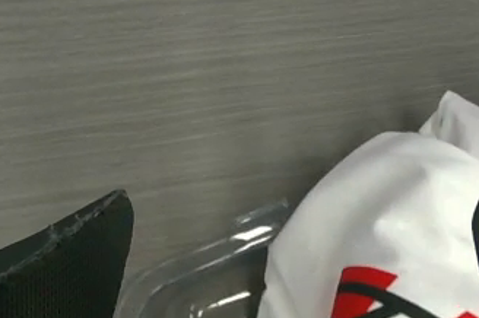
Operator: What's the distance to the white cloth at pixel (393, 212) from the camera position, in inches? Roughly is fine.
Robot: About 11 in.
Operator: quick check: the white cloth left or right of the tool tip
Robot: Right.
